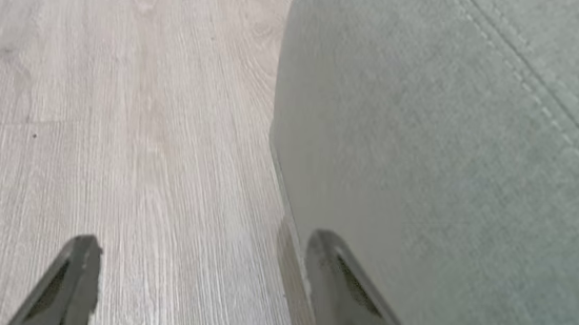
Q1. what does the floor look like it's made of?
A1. it looks like pale wood or a wood-look laminate.

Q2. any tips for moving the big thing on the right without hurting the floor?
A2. lift it, don't drag it

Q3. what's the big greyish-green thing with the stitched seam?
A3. a piece of upholstered furniture, maybe a sofa

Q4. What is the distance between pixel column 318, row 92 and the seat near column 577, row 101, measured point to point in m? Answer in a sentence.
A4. The distance of pixel column 318, row 92 from the seat near column 577, row 101 is about 0.174 m.

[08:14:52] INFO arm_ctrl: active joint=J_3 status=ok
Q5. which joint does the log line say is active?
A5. the log line says the active joint is J_3.

